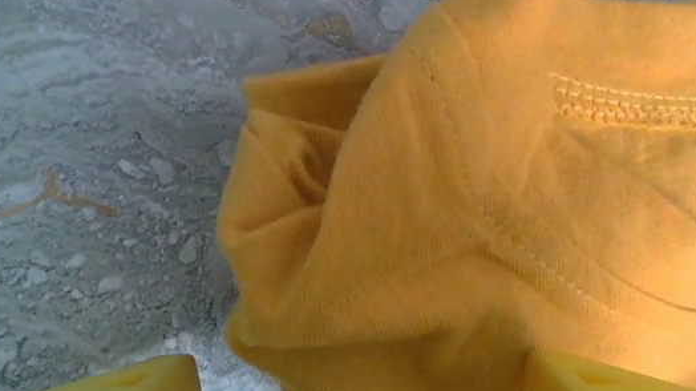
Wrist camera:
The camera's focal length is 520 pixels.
- For alignment with the t-shirt located at (490, 212), how should the TCP move sideways and vertically in the tool frame?
- Go 2.1 cm right and 3.2 cm up.
- By how much should the gripper move forward to bring its tips level with the t-shirt located at (490, 212)?
- 0.6 cm.
